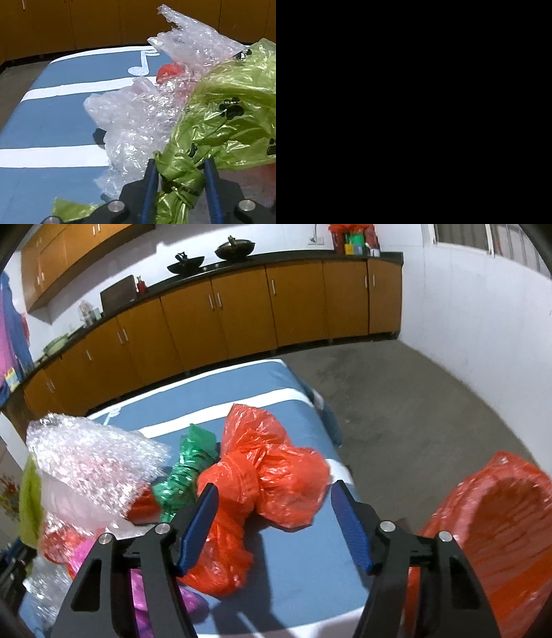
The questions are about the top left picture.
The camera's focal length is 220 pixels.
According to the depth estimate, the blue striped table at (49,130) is 24.5 cm from the camera.
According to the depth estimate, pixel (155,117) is 15.7 cm from the camera.
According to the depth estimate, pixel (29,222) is 15.1 cm from the camera.
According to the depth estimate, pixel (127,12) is 146.1 cm from the camera.
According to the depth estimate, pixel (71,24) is 150.9 cm from the camera.
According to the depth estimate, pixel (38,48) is 162.1 cm from the camera.
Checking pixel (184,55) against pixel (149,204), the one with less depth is pixel (149,204).
